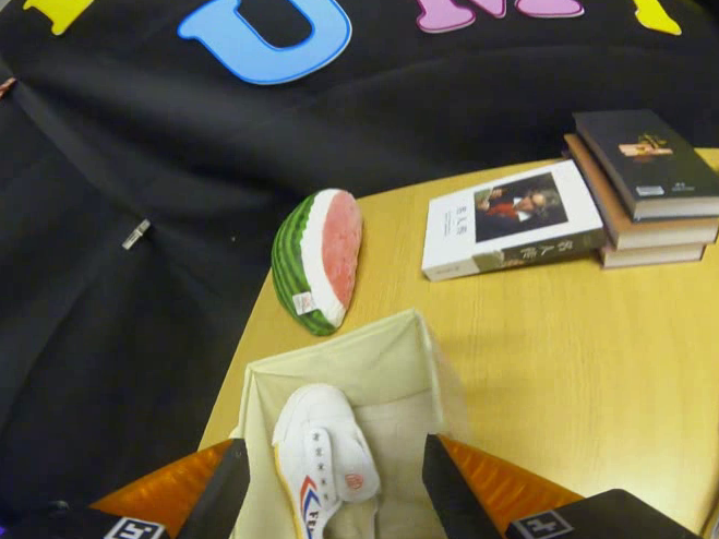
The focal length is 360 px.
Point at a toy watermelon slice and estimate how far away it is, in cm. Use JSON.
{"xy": [316, 261], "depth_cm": 54.8}
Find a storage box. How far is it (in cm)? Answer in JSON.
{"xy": [381, 356], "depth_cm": 34.0}
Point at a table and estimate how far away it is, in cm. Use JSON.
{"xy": [589, 367], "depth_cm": 33.8}
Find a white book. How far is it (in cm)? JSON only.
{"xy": [507, 220], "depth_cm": 46.1}
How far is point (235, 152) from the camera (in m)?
0.758
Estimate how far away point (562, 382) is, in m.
0.348
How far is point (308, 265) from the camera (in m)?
0.547
